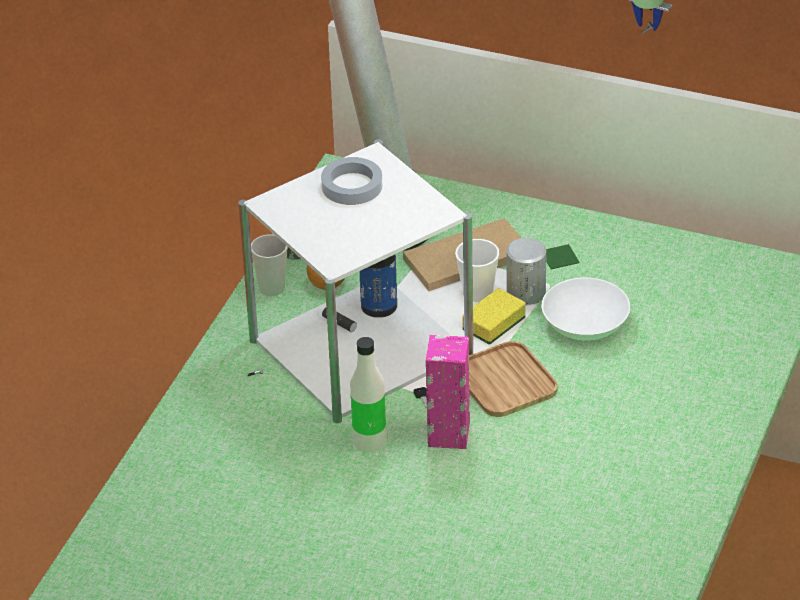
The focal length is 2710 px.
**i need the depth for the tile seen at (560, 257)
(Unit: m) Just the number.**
5.20

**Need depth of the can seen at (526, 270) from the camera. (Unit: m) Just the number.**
5.04

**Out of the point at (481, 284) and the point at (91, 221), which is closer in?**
point at (481, 284)

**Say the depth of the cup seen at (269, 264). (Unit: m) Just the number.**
5.08

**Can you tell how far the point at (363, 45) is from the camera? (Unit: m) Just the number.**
4.92

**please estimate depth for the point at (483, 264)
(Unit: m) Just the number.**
5.13

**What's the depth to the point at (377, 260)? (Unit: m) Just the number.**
4.71

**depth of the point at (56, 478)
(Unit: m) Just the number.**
5.65

